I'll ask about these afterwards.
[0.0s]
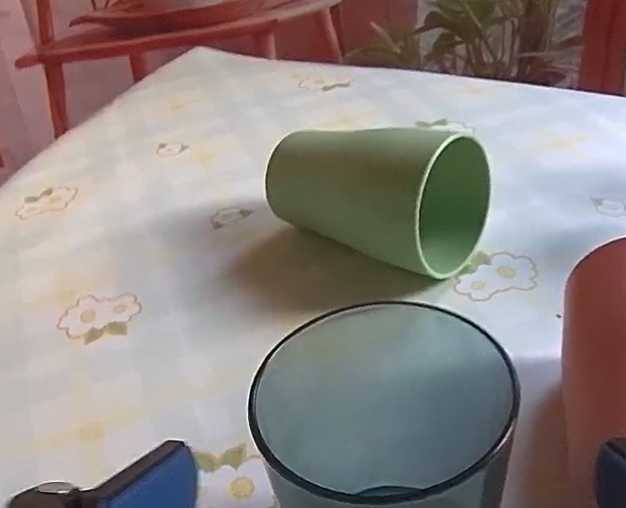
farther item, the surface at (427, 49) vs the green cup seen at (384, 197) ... the surface at (427, 49)
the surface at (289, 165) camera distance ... 14.2 inches
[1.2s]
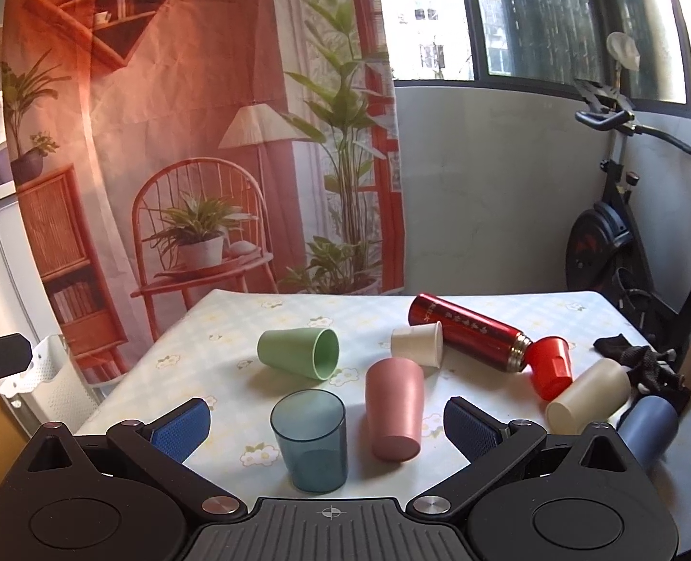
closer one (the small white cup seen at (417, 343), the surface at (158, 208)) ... the small white cup seen at (417, 343)
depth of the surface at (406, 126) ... 54.3 inches
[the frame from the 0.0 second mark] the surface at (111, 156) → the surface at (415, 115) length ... 8.9 inches
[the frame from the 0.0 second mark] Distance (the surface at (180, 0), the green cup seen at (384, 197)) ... 27.2 inches
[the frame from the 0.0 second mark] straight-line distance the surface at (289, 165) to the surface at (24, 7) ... 26.7 inches
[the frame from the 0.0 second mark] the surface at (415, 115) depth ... 19.6 inches
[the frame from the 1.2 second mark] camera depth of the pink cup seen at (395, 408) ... 13.7 inches
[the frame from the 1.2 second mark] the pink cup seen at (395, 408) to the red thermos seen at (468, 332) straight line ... 7.5 inches
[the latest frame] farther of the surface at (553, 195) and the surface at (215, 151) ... the surface at (553, 195)
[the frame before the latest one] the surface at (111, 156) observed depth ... 19.8 inches
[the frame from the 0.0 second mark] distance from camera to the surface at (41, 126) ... 37.2 inches
